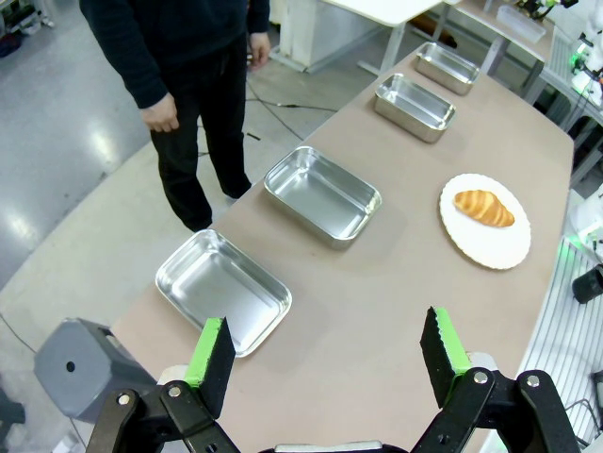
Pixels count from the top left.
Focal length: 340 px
deeper object, pixel (31, 294) vs the steel container located at (223, 292) ... pixel (31, 294)
further back: pixel (414, 388) or pixel (43, 348) ... pixel (43, 348)
nearer item, pixel (55, 105) vs pixel (90, 330) ... pixel (90, 330)
farther object (pixel (131, 195) | pixel (528, 246)) ... pixel (131, 195)
line length pixel (131, 195) to the steel container located at (223, 292) ... 1391 millimetres
measured distance pixel (414, 388) to pixel (90, 330) ... 932 millimetres
distance between pixel (43, 348) and pixel (55, 105) ... 1980 millimetres
